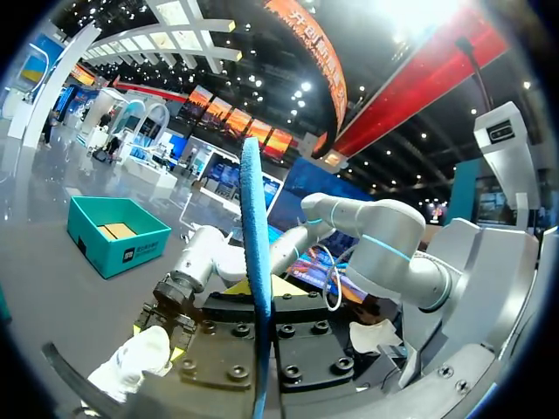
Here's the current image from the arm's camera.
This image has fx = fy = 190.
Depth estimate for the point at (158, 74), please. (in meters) 4.98
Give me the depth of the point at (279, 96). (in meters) 5.33
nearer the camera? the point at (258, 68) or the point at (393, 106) point at (393, 106)
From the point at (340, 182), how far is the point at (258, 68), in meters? 4.62
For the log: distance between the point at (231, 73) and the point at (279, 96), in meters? 1.88
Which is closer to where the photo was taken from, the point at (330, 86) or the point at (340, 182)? point at (340, 182)
